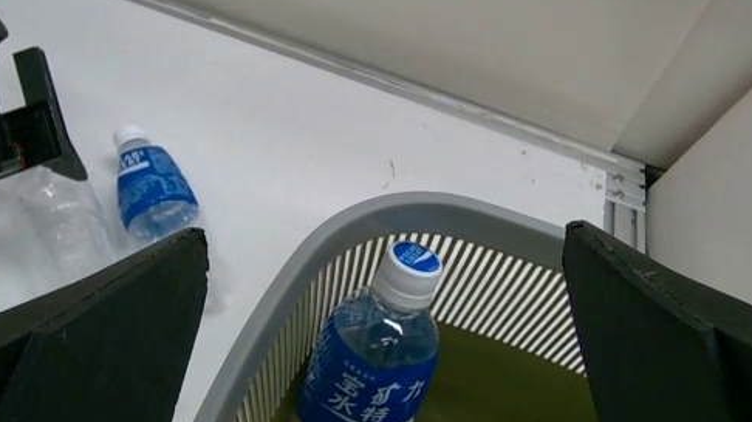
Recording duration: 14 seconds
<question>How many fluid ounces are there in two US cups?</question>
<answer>Two US cups contain 16 US fluid ounces.</answer>
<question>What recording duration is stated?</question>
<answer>14 seconds</answer>
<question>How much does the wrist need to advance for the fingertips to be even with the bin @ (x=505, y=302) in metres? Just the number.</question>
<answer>0.076</answer>
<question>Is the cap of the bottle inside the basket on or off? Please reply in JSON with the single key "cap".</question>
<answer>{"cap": "on"}</answer>
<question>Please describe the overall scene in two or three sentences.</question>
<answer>A grey basket with slatted sides rests on a white surface and holds a clear bottle with a blue label and a white cap. To the left are a further blue-labelled bottle and a clear plastic bottle beside a dark mechanical part. Two dark gripper fingers extend into the view from the lower left and lower right.</answer>
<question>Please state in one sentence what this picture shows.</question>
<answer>The picture shows a blue-labelled plastic bottle in a grey basket on a white surface, with other bottles nearby and dark gripper fingers at the edges of the view.</answer>
